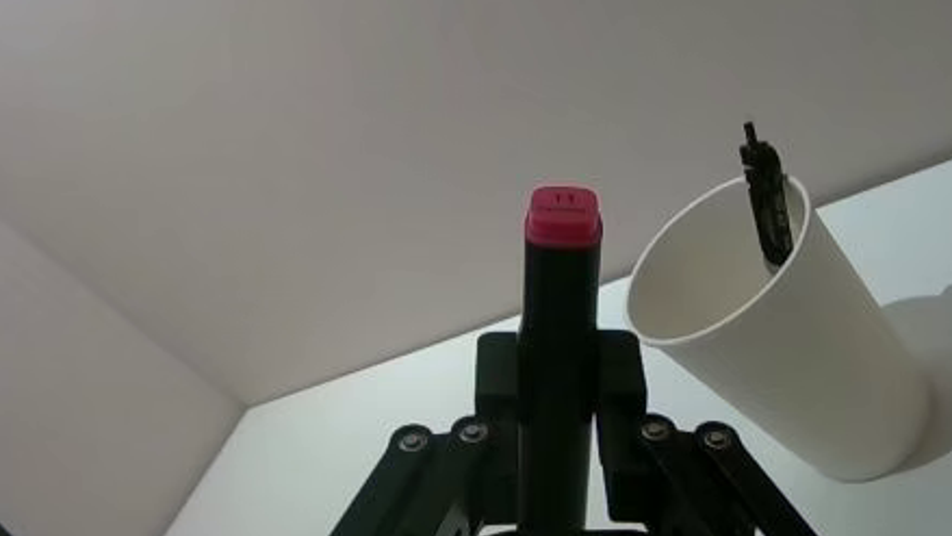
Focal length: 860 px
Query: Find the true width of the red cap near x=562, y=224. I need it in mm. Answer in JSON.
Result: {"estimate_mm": 13}
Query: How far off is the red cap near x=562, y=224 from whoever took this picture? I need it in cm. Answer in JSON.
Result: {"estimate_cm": 14.9}
